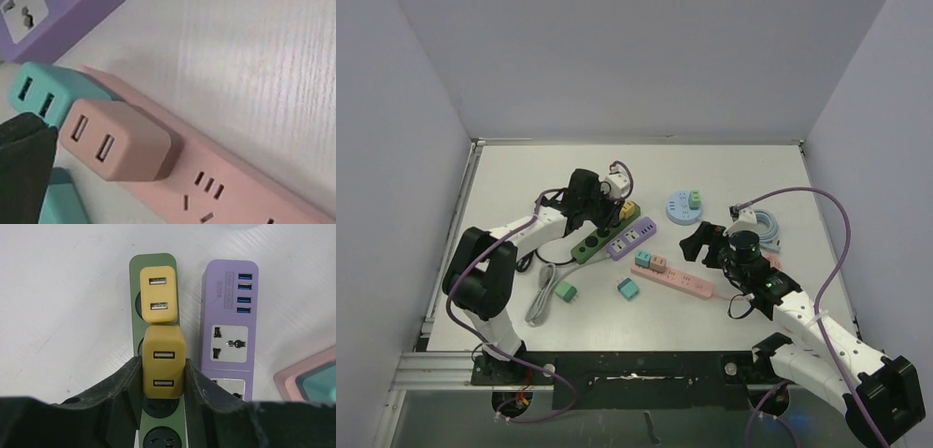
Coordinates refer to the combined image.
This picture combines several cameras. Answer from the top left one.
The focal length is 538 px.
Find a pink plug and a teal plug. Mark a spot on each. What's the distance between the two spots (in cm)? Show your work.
Pink plug: at (119, 141), depth ≈ 23.5 cm
Teal plug: at (43, 94), depth ≈ 26.1 cm
Offset across the image ≈ 4.6 cm
Depth offset = 26.1 − 23.5 = 2.6 cm
Distance = √(offset across the image² + depth offset²) = √(4.6² + 2.6²) = 5.3 cm
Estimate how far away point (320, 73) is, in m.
0.273
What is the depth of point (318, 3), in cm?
28.0
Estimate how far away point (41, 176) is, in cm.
14.1
